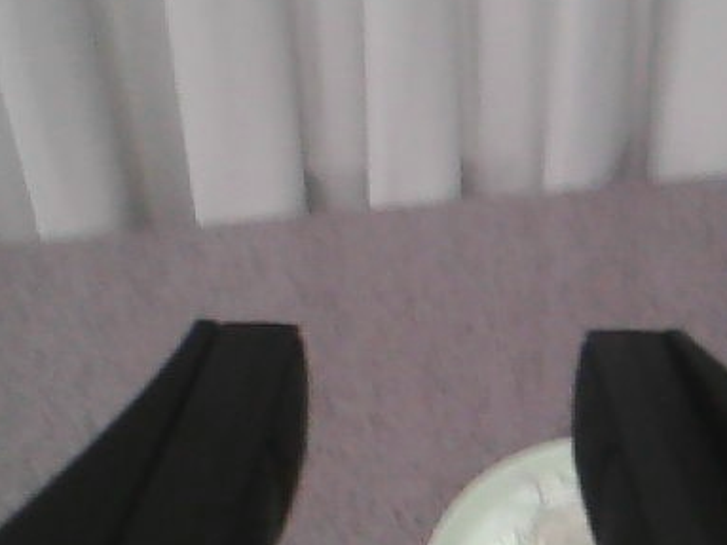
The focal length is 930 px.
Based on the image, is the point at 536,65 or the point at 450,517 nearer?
the point at 450,517

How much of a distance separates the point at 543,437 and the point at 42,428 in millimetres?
288

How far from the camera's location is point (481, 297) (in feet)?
2.075

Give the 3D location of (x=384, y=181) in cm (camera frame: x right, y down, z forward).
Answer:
(1.6, -7.1, 73.1)

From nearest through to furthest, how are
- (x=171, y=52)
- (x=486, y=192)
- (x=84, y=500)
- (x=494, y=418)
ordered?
(x=84, y=500) < (x=494, y=418) < (x=171, y=52) < (x=486, y=192)

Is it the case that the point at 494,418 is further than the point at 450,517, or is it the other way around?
the point at 494,418

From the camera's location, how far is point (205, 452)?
92 mm

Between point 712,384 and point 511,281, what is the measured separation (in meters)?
0.552

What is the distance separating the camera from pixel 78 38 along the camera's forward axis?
657 mm

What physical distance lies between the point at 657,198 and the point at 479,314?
0.201 meters

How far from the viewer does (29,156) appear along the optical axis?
27.45 inches

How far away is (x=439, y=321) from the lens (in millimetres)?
614

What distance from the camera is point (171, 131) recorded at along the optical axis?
718 millimetres

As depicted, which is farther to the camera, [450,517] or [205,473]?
[450,517]

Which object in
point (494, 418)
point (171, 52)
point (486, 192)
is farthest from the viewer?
point (486, 192)

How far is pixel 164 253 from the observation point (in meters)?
0.706

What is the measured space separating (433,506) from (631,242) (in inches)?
10.75

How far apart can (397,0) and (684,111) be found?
250mm

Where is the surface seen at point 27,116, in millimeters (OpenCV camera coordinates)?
(-236, -111, 677)

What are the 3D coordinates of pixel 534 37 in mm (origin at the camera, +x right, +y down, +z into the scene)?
(125, -173, 666)

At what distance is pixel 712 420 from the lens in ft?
0.306

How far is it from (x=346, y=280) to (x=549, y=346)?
0.504ft

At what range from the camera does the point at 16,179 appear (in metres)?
0.730
